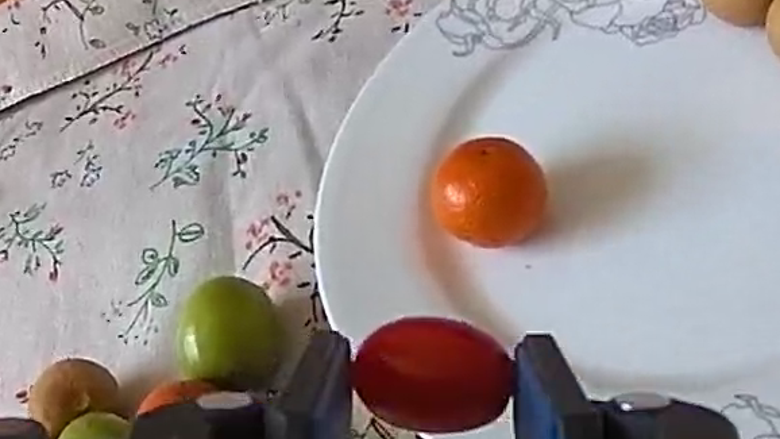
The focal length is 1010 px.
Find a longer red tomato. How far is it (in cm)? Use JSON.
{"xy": [435, 372], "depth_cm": 13.4}
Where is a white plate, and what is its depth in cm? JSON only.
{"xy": [779, 268], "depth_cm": 23.5}
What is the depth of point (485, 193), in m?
0.256
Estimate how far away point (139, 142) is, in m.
0.374
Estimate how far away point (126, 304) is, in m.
0.317
